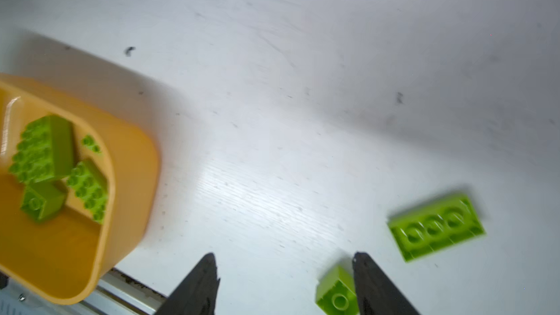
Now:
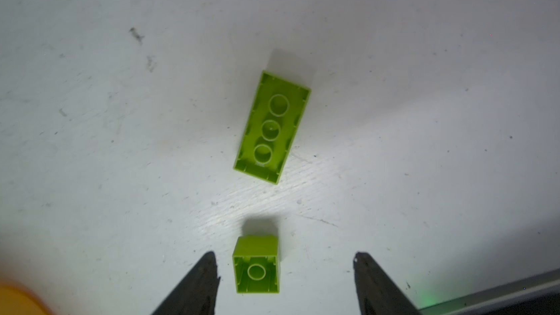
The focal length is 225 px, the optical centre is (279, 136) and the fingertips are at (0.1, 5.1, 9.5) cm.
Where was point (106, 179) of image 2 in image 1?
[289, 148]
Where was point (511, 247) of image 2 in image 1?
out of view
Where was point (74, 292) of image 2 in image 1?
[186, 186]
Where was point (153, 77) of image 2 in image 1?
[383, 127]
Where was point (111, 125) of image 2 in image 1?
[328, 125]
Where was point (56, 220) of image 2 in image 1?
[229, 139]
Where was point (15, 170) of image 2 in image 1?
[240, 90]
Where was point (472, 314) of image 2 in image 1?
out of view
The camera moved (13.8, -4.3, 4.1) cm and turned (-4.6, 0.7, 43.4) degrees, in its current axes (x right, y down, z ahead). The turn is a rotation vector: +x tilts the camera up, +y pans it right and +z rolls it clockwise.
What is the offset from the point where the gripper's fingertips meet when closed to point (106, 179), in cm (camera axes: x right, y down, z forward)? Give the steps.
In image 1: (289, 148)
Lens distortion: small
Corrected for the turn = (289, 148) rotated by (4.6, -0.7, -43.4) degrees = (285, 122)
Shift in x = 285 - 106 = 179 px
Pixels from centre = 285 - 279 = 6 px
Depth = (focal length × move right - pixels from centre × move ahead) / shift = (225 × 13.8 - 6 × 4.1) / 179 = (3105 - 24.6) / 179 = 3080.4 / 179 = 17.2 cm
Right of the camera ≈ -13.3 cm
Down from the camera ≈ 3.1 cm
Offset = (right, down, depth) - fingertips = (-13.3, 3.1, 17.2) - (0.1, 5.1, 9.5) = (-13.4, -2.0, 7.7) cm
Between the fingers? no
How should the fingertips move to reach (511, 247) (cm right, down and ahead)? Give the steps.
In image 1: out of view, so can't triangulate
Depth ≈ 17.8 cm
Right of the camera ≈ 18.4 cm
Down from the camera ≈ 8.2 cm
Offset = (right, down, depth) - fingertips = (18.4, 8.2, 17.8) - (0.1, 5.1, 9.5) = (18.3, 3.1, 8.3) cm
Between the fingers? no
